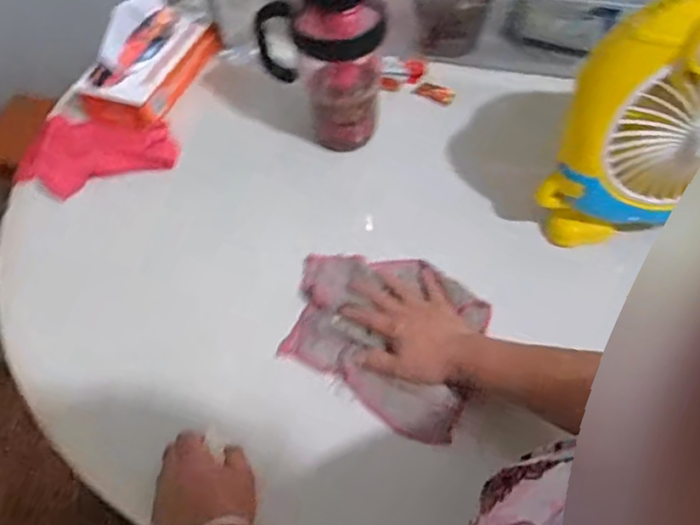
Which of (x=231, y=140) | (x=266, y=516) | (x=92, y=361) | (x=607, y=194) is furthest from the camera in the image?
(x=231, y=140)

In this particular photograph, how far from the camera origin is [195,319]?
79.2cm

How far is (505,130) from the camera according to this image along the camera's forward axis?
808 mm

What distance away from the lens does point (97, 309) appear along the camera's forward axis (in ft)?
2.49

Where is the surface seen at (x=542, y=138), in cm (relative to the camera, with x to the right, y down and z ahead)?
(23.7, -15.3, 78.6)

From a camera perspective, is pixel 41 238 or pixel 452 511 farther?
pixel 41 238

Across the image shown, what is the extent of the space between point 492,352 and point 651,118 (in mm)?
263

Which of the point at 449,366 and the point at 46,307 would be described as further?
the point at 46,307

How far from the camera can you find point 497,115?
836 millimetres

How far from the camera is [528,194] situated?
748mm

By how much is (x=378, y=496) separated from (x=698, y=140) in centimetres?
45.0

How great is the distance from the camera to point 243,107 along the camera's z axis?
880 millimetres

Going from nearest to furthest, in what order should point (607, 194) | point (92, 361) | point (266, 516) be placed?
point (266, 516) < point (607, 194) < point (92, 361)

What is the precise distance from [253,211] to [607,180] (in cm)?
42.9

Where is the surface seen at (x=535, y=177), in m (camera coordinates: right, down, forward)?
(0.219, -0.101, 0.753)

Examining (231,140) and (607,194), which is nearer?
(607,194)

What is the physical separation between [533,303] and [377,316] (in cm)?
23.3

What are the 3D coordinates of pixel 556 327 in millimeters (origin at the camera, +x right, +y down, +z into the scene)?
(251, 79, 779)

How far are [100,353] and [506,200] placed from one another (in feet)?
1.66

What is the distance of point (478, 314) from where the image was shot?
26.56 inches

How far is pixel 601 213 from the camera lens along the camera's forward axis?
2.280ft

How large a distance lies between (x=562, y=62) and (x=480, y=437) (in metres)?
0.55

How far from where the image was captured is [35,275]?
76.4cm
